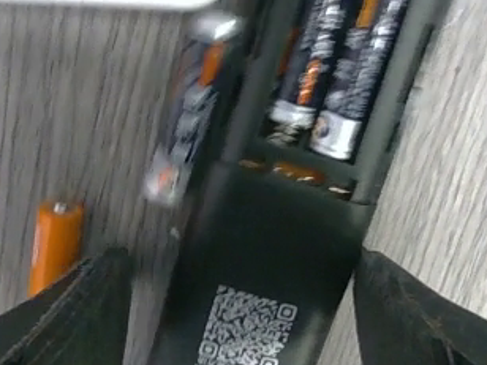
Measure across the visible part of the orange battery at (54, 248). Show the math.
Real span: about 1.1 cm
Edge pixels: (32, 247), (79, 251)
Span in the image = sqrt((79 - 32)^2 + (251 - 247)^2) = 47 px
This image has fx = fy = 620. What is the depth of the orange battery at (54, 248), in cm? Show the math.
Distance from the camera = focal length * real span / span in the image = 620 * 1.1 / 47 = 14.5 cm
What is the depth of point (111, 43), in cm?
13.5
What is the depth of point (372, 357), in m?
0.123
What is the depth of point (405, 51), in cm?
12.3
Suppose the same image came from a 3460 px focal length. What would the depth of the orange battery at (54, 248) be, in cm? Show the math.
Distance from the camera = focal length * real span / span in the image = 3460 * 1.1 / 47 = 81.0 cm
